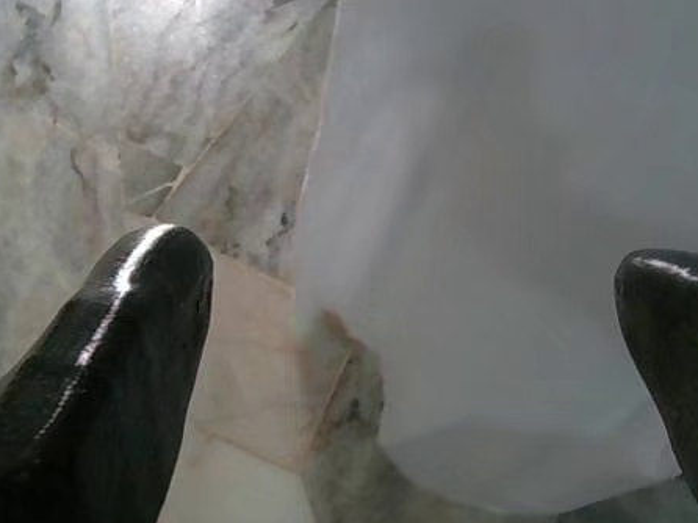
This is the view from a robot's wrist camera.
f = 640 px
Find the real distance, not the image one, between the point at 251,77 and the point at 74,3. Use a full sentence.
=> The Euclidean distance from the point at 251,77 to the point at 74,3 measures 30.4 cm.
I'd like to know the distance between the point at 185,348 and the point at 288,138. Use a full sentence.
=> A straight line from the point at 185,348 to the point at 288,138 would be 91.5 cm long.
What's the depth to the point at 417,514? Use a full sentence.
=> The point at 417,514 lies at roughly 74.5 cm from the camera.
Checking: how far is the point at 74,3 from my camera right now? Use a full sentence.
=> Along the camera's viewing axis, the point at 74,3 is 101.2 cm out.
The point at 122,365 or the point at 288,138, farther from camera? Use a full sentence.
=> Comparing the point at 122,365 with the point at 288,138, the object at greater depth is the point at 288,138.
Is the separation between the point at 276,418 and the camera under 200 cm? Write 1 for yes and 0 for no.
=> 1
